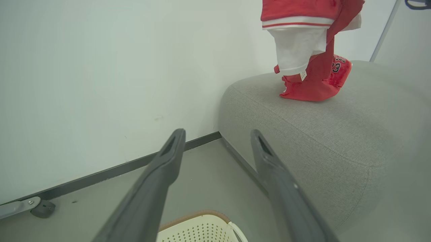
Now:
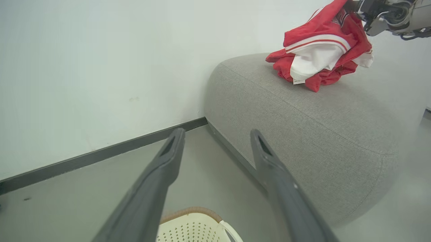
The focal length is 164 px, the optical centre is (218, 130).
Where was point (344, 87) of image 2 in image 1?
[340, 104]
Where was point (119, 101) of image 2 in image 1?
[147, 121]
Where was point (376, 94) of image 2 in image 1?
[373, 109]
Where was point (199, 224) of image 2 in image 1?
[212, 225]
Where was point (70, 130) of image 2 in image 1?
[109, 146]
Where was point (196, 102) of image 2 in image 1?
[211, 118]
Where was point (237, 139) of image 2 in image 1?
[246, 152]
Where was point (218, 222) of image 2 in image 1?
[227, 222]
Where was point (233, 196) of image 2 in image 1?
[244, 203]
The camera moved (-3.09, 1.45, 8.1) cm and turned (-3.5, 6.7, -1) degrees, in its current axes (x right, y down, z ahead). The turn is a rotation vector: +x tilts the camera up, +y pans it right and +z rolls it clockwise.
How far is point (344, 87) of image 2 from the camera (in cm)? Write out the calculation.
In image 1: (340, 104)
Lens distortion: small
With the camera's turn undone = (340, 104) rotated by (3.5, -6.7, 1) degrees = (314, 98)
Disparity in x = 314 − 344 = -30 px
Pixels from centre = 314 − 218 = 96 px
Depth = (focal length × move right − pixels from centre × move ahead) / disparity = (164 × (-3.09) − 96 × 8.1) / (-30) = (-506.76 − 777.6) / (-30) = -1284.36 / (-30) = 42.8 cm
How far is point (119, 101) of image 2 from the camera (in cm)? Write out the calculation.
In image 1: (147, 121)
Lens distortion: small
With the camera's turn undone = (147, 121) rotated by (3.5, -6.7, 1) degrees = (123, 109)
Disparity in y = 109 − 101 = 8 px, too small to triangulate
Estimated depth ≈ 50.3 cm
